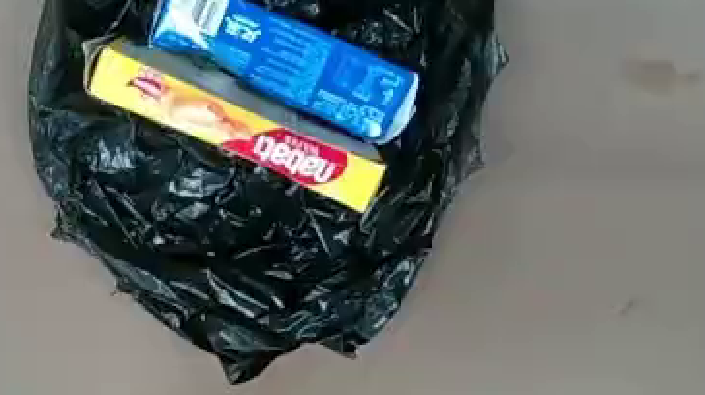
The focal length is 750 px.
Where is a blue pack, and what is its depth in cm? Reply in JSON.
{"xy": [281, 57], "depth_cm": 50.0}
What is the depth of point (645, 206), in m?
0.615
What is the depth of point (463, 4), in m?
0.523
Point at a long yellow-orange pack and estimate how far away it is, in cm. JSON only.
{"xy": [237, 130], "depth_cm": 48.1}
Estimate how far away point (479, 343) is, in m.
0.657
